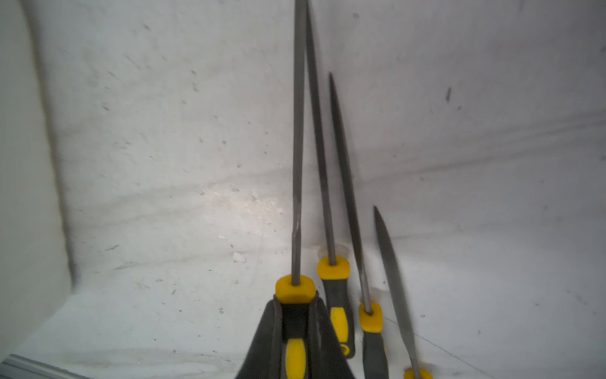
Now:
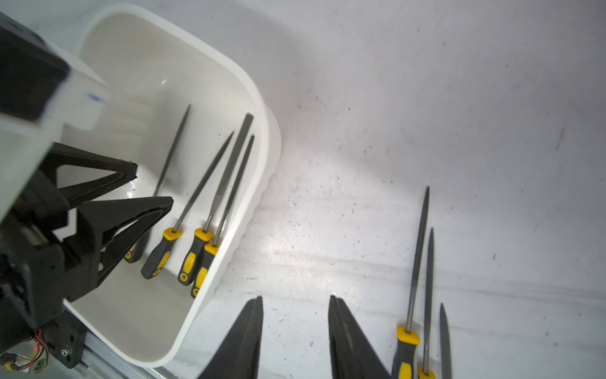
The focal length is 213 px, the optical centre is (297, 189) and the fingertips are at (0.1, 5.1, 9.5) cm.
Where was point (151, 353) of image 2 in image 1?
out of view
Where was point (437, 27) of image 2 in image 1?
out of view
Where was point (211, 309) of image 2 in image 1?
[87, 301]
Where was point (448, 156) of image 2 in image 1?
out of view
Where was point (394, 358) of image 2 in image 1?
[325, 302]
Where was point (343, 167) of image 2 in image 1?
[145, 2]
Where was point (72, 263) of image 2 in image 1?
out of view
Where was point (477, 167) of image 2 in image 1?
out of view
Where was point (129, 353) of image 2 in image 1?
out of view
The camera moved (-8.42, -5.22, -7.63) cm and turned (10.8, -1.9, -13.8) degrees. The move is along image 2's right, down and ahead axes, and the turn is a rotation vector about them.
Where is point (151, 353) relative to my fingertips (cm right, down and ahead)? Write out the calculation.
Same point in image 1: out of view, so can't triangulate
Estimated depth: about 18.1 cm
Right of the camera: about -12.4 cm
Down from the camera: about 13.1 cm
From the fingertips = (right, down, depth) - fingertips = (-12.4, 13.1, 18.1) - (0.1, 5.1, 9.5) = (-12.5, 8.0, 8.6) cm
Between the fingers? no
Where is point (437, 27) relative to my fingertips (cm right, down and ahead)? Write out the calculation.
Same point in image 1: out of view, so can't triangulate
Estimated depth: about 15.7 cm
Right of the camera: about 10.4 cm
Down from the camera: about -11.2 cm
From the fingertips = (right, down, depth) - fingertips = (10.4, -11.2, 15.7) - (0.1, 5.1, 9.5) = (10.3, -16.3, 6.2) cm
Between the fingers? no
